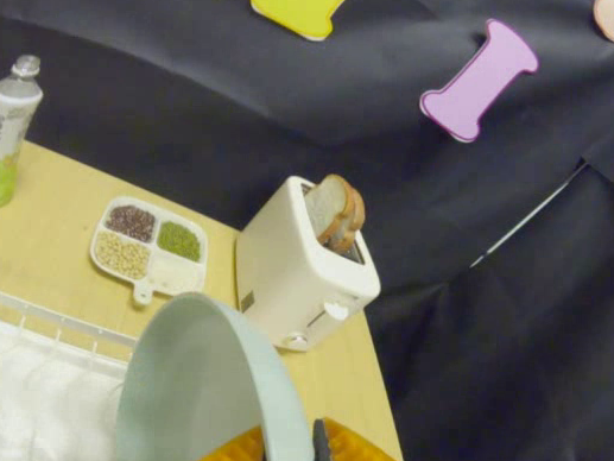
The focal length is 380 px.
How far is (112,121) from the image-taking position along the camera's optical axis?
591 mm

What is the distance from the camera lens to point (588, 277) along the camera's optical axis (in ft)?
2.160

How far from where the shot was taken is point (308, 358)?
0.558m

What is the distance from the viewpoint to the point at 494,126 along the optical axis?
72.9 centimetres

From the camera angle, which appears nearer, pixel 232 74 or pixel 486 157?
pixel 232 74

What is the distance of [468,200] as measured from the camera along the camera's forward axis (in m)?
0.845

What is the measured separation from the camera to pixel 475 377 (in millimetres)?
756

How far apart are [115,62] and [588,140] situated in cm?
105.7

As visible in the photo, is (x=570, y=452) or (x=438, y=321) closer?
(x=570, y=452)

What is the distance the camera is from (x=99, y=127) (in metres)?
0.589

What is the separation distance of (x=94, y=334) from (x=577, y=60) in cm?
105.9

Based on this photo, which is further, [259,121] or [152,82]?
[259,121]

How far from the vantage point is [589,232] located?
702 millimetres

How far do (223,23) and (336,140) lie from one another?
0.328 metres

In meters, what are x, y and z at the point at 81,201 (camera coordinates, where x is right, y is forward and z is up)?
(-0.347, 0.520, 0.063)

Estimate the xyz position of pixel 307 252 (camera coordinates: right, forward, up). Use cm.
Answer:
(0.0, 45.8, -3.0)

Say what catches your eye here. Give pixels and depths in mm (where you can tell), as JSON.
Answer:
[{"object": "white toaster", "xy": [298, 272], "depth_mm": 457}, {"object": "wooden table", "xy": [50, 244], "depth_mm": 417}, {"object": "pale blue-green plate", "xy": [204, 397]}]

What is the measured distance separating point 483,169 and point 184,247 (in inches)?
25.93
